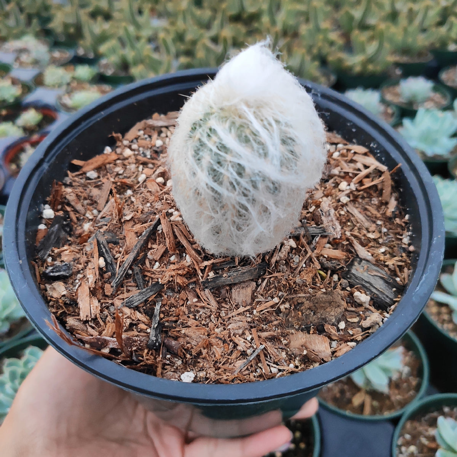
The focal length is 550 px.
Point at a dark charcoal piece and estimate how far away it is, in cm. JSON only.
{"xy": [134, 254], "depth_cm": 20.8}
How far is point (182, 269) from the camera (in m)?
0.204
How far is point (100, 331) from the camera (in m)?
0.194
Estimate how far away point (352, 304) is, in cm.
20.2
